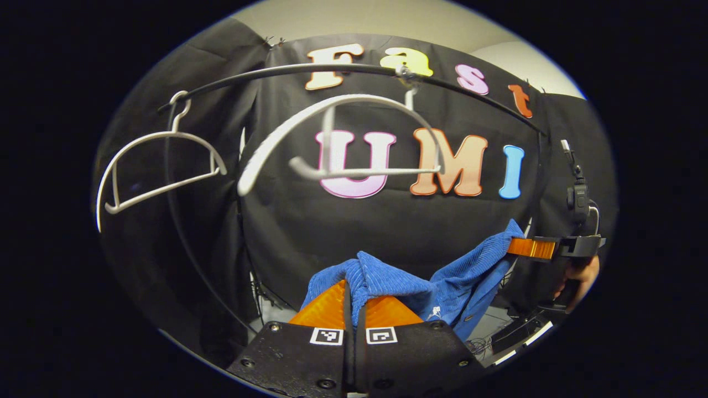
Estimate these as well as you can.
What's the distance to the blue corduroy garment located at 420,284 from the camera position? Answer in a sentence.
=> The range from the camera to the blue corduroy garment located at 420,284 is 0.114 m.
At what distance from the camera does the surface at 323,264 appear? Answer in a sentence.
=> In camera coordinates, the surface at 323,264 has a depth of 0.765 m.
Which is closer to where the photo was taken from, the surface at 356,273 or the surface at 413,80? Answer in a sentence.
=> The nearer to the camera, of the surface at 356,273 and the surface at 413,80, is the surface at 356,273.
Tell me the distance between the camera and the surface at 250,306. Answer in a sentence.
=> The surface at 250,306 sits 0.752 m from the camera.
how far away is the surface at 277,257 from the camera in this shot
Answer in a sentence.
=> The surface at 277,257 sits 0.765 m from the camera.
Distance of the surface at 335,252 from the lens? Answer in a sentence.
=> The camera sees the surface at 335,252 at a depth of 0.742 m.
